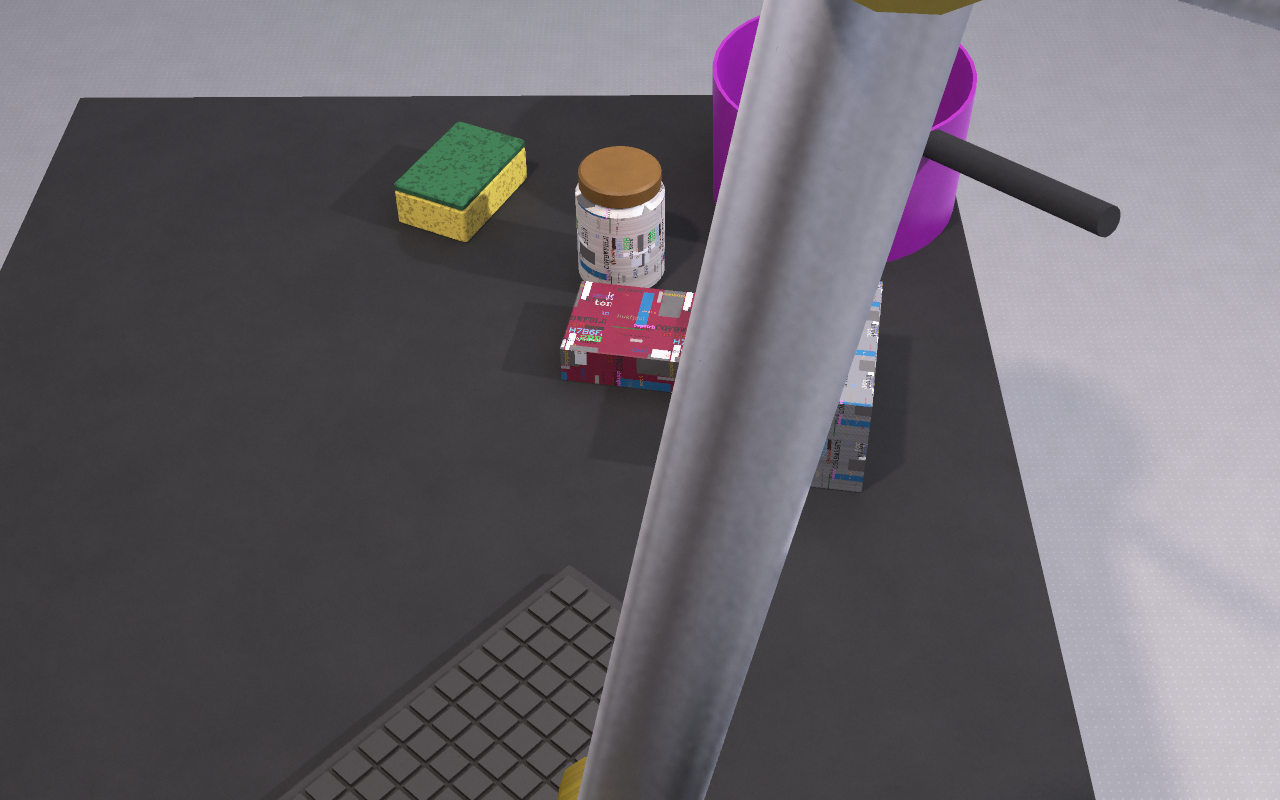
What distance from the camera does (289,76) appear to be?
289.7cm

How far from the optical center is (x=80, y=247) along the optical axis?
1252 mm

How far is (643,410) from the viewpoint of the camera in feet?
3.65

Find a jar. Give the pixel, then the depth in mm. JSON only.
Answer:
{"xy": [620, 217], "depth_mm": 1146}

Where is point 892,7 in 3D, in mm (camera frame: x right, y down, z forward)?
(61, -94, 385)

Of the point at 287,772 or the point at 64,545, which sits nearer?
the point at 287,772

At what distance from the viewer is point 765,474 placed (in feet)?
1.70

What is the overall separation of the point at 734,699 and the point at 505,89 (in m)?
2.35

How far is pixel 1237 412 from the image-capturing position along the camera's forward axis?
2250 mm

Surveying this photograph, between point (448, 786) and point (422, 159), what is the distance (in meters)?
0.56

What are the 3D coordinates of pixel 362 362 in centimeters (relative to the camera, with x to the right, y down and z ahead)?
(-20.0, -2.7, 115.2)

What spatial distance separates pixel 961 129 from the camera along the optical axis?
1.19 m

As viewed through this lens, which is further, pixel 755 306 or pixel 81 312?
pixel 81 312

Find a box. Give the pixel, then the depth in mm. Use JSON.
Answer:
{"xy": [625, 336], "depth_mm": 1124}

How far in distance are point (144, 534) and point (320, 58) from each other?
6.734ft

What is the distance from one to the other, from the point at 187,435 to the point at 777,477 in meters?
0.68

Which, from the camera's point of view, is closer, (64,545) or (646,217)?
(64,545)

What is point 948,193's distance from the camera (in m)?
1.23

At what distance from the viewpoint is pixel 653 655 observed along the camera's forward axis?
0.60 m
